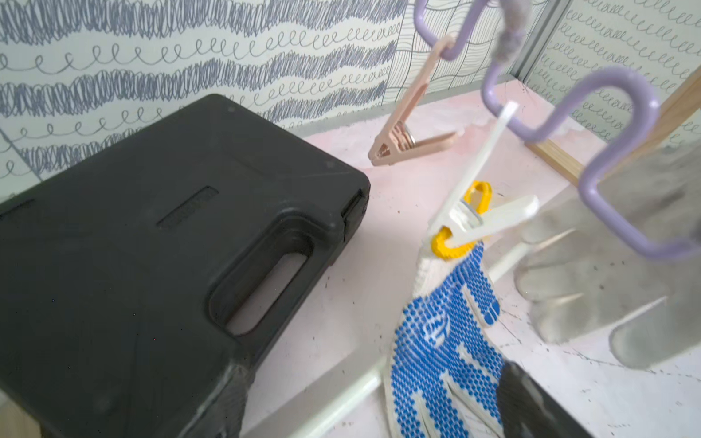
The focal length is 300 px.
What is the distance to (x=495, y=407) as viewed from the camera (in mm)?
219

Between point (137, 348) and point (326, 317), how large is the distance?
0.125 meters

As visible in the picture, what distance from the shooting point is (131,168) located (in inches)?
8.96

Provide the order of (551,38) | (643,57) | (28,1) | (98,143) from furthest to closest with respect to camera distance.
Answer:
(551,38), (643,57), (98,143), (28,1)

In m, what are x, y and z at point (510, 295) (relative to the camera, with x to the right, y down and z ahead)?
(0.158, 0.070, 0.284)

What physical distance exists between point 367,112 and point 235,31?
214 millimetres

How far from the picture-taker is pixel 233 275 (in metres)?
0.203

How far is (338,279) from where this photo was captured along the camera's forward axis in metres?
0.271

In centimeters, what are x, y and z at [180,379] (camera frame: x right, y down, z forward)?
(-8.4, 7.5, 15.7)

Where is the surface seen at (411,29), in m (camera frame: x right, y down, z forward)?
(0.085, -0.247, 0.403)

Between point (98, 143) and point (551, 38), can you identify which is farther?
point (551, 38)

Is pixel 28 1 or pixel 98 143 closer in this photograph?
pixel 28 1

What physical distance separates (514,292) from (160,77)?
0.387m

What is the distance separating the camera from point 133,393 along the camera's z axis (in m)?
0.152

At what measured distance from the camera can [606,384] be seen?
0.811 feet

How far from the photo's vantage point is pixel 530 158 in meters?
0.431

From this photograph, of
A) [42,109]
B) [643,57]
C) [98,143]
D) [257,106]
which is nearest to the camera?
[42,109]

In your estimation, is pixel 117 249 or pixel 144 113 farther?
pixel 144 113

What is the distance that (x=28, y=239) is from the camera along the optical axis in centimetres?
18.8

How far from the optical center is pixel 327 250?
9.38 inches

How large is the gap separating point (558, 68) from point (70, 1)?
2.461 feet

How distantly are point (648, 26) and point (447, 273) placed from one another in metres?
0.621

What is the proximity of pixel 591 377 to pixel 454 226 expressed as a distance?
0.766ft
